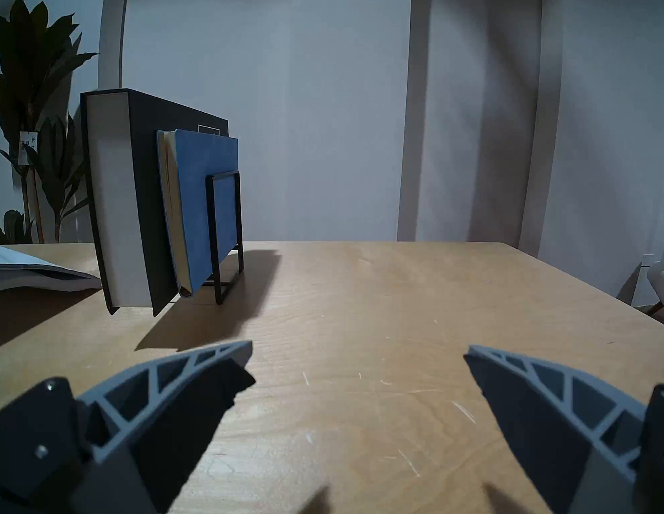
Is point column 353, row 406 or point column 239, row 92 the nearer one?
point column 353, row 406
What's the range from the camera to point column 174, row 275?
296 mm
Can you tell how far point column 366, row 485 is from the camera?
160 mm
